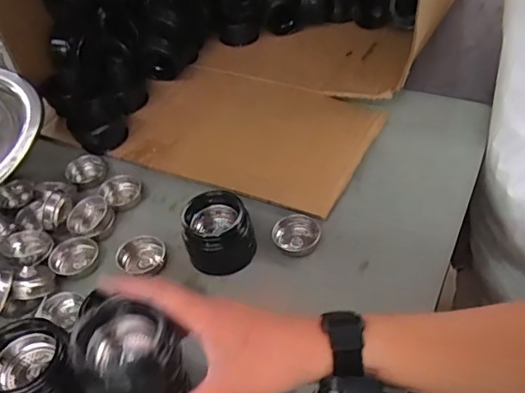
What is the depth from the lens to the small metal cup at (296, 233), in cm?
49.4
